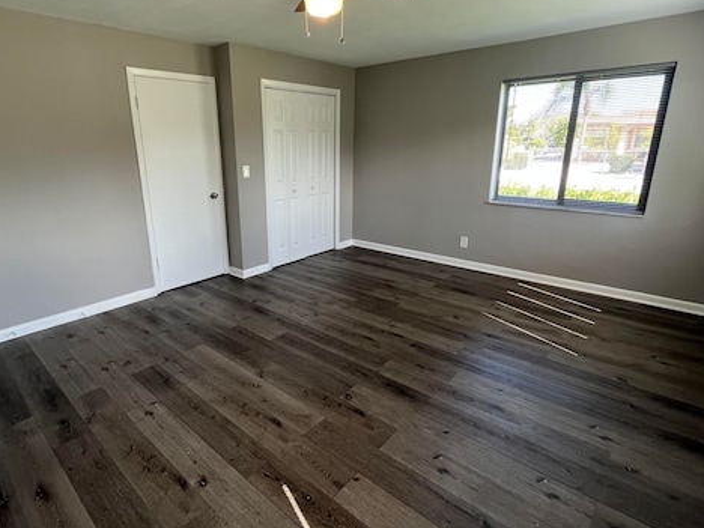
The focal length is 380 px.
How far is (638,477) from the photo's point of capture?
75.3 inches

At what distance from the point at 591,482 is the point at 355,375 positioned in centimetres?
128

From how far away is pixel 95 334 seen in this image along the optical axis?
2.89 m

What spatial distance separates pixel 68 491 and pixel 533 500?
2035mm

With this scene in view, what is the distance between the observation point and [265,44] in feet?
12.1

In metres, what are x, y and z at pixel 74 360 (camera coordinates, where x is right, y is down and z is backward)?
(-2.02, 0.69, -2.54)

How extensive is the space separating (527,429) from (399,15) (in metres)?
2.96

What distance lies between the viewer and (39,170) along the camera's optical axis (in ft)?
8.89

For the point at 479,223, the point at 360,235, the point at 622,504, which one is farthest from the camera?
the point at 360,235

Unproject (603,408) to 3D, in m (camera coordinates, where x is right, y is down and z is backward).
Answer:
(1.40, 0.82, -2.37)

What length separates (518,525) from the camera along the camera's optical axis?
1.63 m

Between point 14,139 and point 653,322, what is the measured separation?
5257 mm

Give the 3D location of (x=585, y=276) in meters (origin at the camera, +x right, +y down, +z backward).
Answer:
(2.26, 0.11, -4.06)

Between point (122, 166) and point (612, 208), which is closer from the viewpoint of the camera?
point (122, 166)

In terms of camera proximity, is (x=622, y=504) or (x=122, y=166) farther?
(x=122, y=166)

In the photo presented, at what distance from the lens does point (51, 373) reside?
2.38 metres

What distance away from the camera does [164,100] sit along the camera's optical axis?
3.39 meters

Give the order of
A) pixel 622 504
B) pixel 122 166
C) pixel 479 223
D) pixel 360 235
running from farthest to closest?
pixel 360 235
pixel 479 223
pixel 122 166
pixel 622 504

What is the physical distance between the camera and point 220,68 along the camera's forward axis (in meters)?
3.69

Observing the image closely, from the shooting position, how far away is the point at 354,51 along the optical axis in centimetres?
410

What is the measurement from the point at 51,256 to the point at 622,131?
5088 mm

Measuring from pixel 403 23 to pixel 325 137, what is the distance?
200 centimetres

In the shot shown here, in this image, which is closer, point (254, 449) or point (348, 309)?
point (254, 449)
